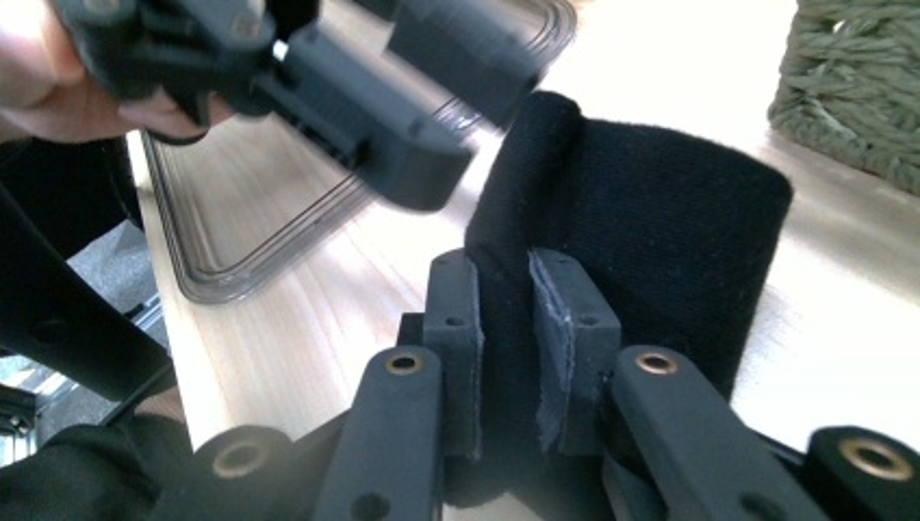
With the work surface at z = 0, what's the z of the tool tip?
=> Approx. 2.7 cm
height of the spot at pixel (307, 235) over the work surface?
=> Approx. 0.0 cm
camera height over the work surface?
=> Approx. 12.3 cm
